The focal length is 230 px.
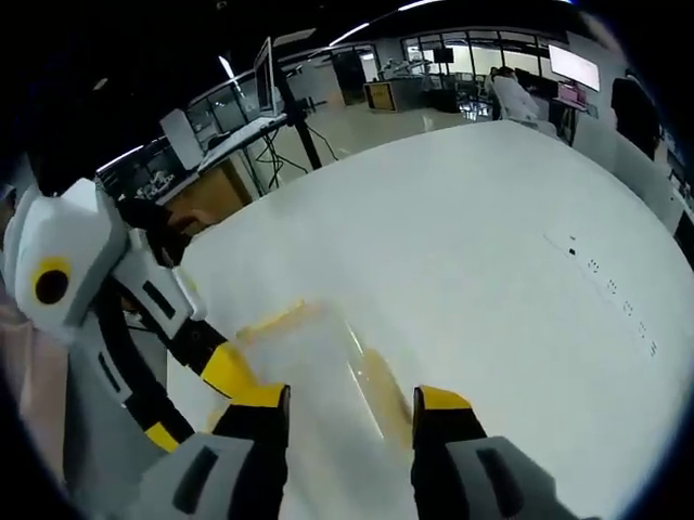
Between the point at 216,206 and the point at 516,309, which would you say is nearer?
the point at 516,309

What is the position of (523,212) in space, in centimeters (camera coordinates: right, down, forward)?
(26.5, -9.8, 26.0)

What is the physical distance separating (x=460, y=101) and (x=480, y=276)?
15.511 feet

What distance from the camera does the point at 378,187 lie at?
0.377 meters

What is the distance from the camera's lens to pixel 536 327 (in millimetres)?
165

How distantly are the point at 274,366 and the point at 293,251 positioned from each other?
16.7 centimetres

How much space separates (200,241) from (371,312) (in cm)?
45.1

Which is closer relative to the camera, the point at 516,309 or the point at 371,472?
the point at 371,472

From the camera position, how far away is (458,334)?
0.189 meters

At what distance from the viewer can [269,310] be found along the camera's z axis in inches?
10.35

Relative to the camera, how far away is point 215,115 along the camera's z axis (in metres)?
3.241

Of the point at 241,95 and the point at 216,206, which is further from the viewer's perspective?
the point at 241,95

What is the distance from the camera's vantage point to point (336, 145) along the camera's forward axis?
262.5 cm

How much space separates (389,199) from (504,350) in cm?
27.3

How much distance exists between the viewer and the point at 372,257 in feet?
0.904

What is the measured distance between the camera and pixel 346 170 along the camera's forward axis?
18.05 inches

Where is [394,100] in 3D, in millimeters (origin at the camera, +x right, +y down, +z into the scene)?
(838, -3247, 3173)
